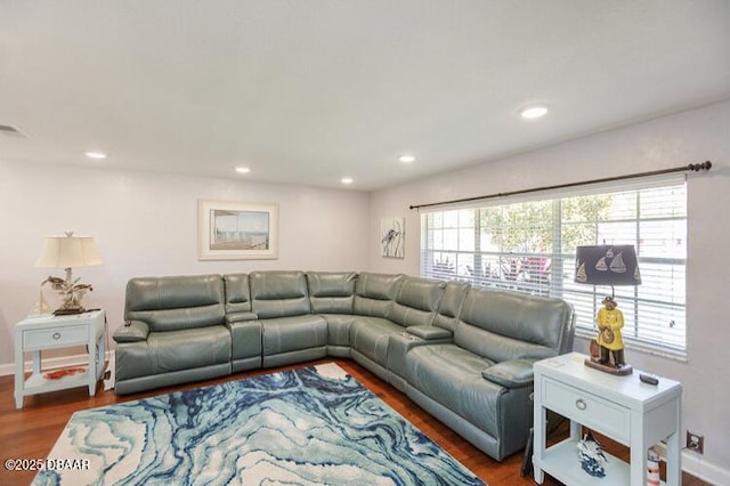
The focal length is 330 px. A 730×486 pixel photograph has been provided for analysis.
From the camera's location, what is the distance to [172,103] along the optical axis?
2035mm

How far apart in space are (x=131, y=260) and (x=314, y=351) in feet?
8.14

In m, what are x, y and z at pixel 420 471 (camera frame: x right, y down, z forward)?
(0.34, 1.39, 2.01)

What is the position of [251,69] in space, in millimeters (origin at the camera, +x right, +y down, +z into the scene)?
(-556, -852, 1619)

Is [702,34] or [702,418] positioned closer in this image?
[702,34]

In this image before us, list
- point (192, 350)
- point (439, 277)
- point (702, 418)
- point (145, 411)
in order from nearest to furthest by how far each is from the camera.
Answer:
1. point (702, 418)
2. point (145, 411)
3. point (192, 350)
4. point (439, 277)

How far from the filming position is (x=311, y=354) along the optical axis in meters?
3.92

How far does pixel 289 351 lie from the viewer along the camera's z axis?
149 inches

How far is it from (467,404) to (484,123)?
6.42 ft

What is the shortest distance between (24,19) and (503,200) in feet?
11.1

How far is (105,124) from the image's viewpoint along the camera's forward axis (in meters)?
2.42

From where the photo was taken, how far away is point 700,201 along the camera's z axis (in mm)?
2047

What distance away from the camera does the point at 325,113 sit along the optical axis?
7.20ft

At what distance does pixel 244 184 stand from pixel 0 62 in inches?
120

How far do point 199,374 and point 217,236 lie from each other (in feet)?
6.04

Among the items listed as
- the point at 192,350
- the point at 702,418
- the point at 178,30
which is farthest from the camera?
the point at 192,350

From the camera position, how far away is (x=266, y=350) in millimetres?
3664

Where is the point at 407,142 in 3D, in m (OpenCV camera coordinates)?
(0.36, -0.86, 2.82)

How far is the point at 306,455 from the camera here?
85.3 inches

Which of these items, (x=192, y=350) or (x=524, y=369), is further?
(x=192, y=350)

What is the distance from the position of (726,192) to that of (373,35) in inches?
88.4

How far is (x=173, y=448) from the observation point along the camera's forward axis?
2227 mm
